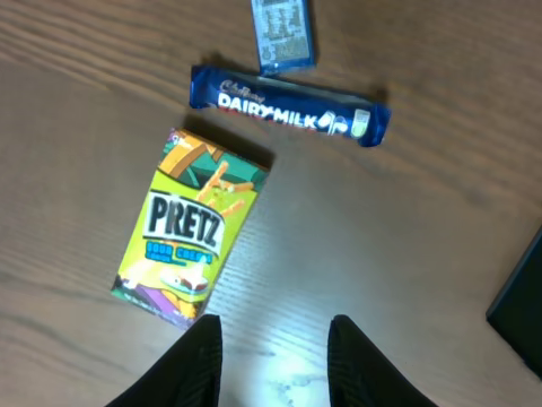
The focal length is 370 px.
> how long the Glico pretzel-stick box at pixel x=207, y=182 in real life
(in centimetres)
14.6 cm
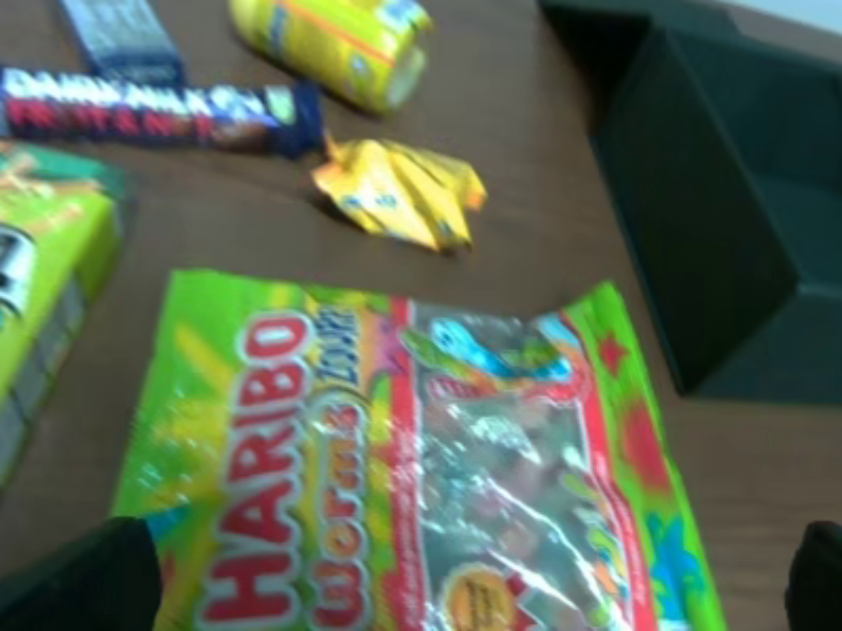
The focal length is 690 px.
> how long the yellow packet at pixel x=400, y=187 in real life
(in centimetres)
6.3 cm
